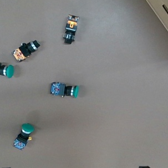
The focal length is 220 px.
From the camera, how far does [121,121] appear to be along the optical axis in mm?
669

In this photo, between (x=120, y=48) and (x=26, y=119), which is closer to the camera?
(x=120, y=48)

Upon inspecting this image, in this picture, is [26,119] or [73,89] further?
[26,119]

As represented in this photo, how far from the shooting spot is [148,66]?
2.095 feet

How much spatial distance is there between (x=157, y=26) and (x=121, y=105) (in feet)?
0.827

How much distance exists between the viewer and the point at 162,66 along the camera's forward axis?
0.637 meters

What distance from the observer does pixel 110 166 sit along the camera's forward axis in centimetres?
69.6

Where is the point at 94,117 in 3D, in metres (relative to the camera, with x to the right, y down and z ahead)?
(0.033, 0.106, 0.668)

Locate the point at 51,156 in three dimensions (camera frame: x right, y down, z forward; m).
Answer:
(-0.104, 0.235, 0.692)

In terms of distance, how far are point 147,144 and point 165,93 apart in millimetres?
177

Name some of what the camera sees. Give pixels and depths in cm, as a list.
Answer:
- green-capped buttons (9, 71): 61.8 cm

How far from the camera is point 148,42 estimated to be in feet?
2.056

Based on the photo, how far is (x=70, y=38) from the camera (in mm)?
599

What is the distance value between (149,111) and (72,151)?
0.277 m

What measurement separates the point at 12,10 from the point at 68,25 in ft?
0.557

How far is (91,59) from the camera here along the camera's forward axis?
0.637 metres

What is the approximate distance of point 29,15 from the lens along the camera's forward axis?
2.029ft
